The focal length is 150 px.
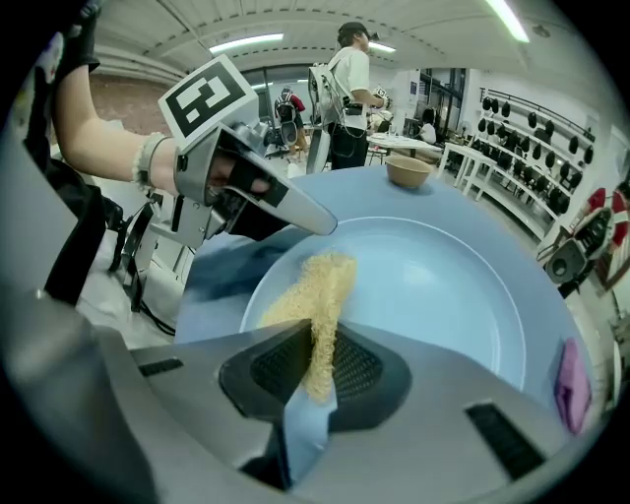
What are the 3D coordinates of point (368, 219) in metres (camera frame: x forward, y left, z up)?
(0.167, -0.057, 0.032)

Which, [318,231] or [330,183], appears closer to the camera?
[318,231]

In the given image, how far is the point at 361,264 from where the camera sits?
161mm

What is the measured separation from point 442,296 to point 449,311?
17 millimetres

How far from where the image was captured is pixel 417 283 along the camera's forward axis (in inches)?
5.56

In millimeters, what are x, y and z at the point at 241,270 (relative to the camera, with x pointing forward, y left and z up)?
(175, 98, -30)

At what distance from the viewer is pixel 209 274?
17.3 centimetres

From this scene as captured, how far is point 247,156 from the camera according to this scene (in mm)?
97

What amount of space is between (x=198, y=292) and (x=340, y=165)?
4.000ft

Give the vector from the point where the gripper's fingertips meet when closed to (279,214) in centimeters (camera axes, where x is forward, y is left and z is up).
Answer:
(1.6, 2.7, 8.1)

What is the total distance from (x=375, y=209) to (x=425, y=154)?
431.7 centimetres

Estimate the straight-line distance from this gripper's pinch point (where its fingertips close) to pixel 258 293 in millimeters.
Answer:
46

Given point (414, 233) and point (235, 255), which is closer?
point (414, 233)

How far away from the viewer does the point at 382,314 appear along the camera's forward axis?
125 mm

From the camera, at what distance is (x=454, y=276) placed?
0.133m

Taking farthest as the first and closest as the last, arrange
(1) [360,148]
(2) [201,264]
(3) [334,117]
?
(1) [360,148], (3) [334,117], (2) [201,264]

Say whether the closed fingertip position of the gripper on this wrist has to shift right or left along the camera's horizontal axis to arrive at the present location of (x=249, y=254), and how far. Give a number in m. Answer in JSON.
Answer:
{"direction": "left", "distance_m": 0.088}

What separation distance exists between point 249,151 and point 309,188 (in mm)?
229

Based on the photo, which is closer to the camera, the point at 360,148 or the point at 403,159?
the point at 403,159

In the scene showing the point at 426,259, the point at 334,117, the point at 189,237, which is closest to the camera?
the point at 189,237

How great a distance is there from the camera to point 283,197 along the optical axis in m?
0.118

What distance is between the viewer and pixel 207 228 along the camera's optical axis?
4.78 inches

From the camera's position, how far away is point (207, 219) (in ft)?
0.383

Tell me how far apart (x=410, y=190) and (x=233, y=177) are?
1.099 ft

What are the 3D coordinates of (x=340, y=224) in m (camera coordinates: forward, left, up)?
(0.164, -0.023, 0.024)

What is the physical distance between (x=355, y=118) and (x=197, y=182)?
1190 mm
